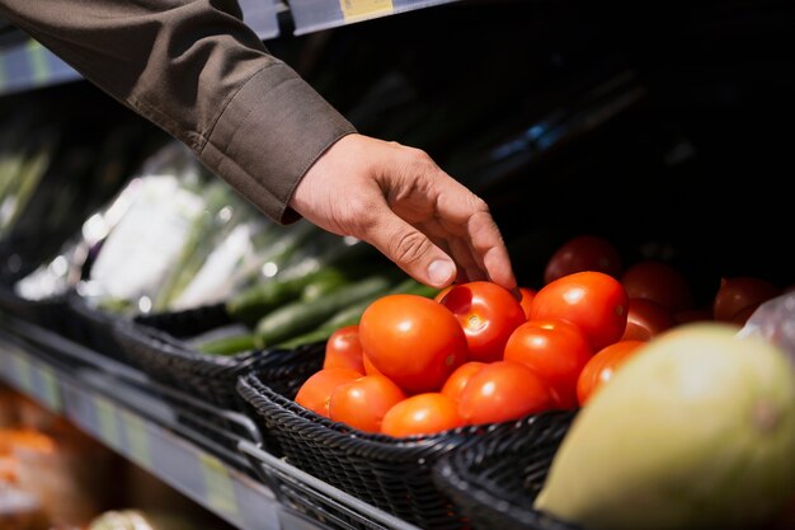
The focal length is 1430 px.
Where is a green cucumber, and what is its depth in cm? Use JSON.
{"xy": [356, 313], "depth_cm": 125.9}
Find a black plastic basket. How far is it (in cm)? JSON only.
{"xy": [194, 365], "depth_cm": 117.0}
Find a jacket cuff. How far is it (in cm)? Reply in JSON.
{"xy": [272, 139], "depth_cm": 104.4}
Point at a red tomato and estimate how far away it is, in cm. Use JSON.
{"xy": [412, 341], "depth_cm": 95.0}
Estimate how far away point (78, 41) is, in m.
1.131
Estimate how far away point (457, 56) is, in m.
1.566
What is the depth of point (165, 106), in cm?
110.2
